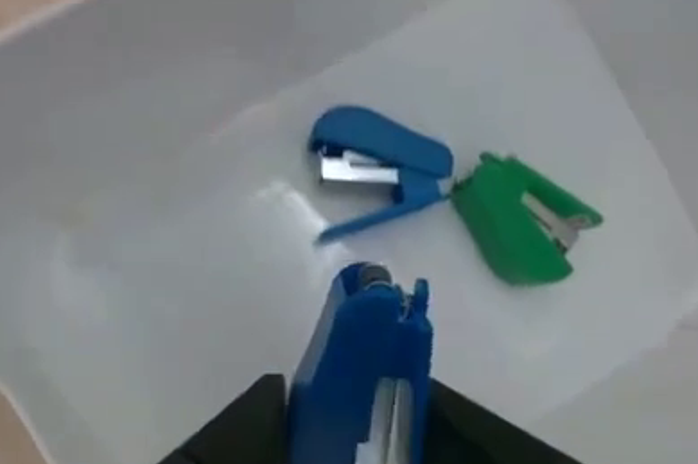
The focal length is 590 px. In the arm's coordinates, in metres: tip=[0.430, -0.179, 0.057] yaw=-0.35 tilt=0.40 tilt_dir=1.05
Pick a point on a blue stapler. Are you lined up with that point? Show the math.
Blue stapler: at (361, 378)
Spot straight below the gripper: (353, 402)
Error right in the picture ≈ -0.001 m
Error up in the picture ≈ 0.006 m
Picture right, in the arm's axes = (cos(yaw), sin(yaw)) = (cos(-0.35), sin(-0.35)) = (0.939, -0.343)
Picture up, in the arm's axes = (-sin(yaw), cos(yaw)) = (0.343, 0.939)
Move = error right × picture right + error up × picture up = -0.001 × (0.939, -0.343) + 0.006 × (0.343, 0.939) = (0.001, 0.006) m
New position = tip + move = (0.430, -0.179) + (0.001, 0.006) = (0.431, -0.173) m
Length of the move = √(0.001² + 0.006²) = 0.006 m
Lined up (within 0.02 m)? 0.006 < 0.02, so yes
